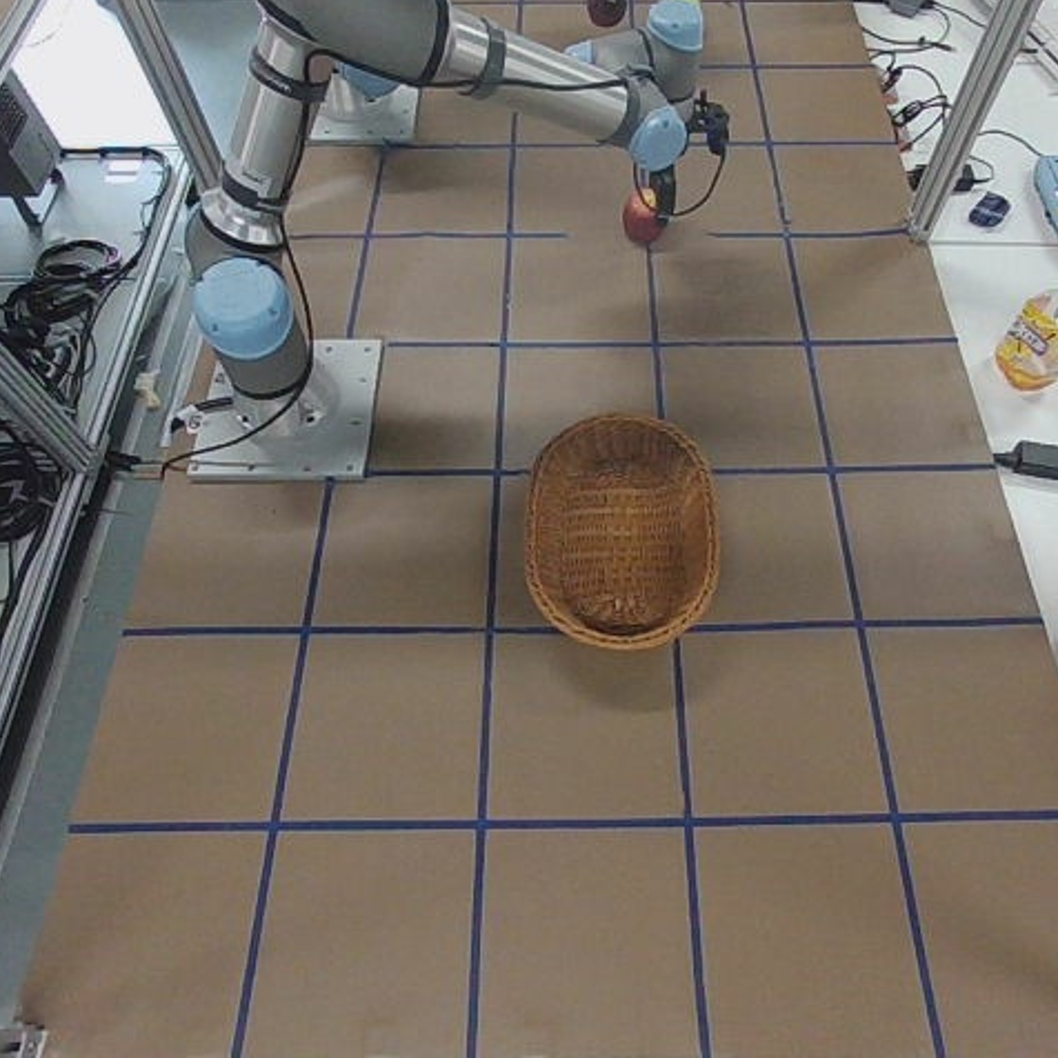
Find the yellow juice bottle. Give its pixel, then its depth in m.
(1052, 327), 1.248 m
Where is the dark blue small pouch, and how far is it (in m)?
(987, 214), 1.519 m
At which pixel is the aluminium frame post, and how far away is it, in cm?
(992, 72), 113.8 cm
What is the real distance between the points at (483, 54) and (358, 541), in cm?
61.9
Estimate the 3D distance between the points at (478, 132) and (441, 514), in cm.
83.1
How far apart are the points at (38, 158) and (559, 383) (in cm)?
193.8
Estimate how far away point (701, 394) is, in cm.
124.7
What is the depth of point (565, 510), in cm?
112.7
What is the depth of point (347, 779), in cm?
97.3
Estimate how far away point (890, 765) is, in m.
0.97
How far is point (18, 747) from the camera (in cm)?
178.0
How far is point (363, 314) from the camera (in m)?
1.33
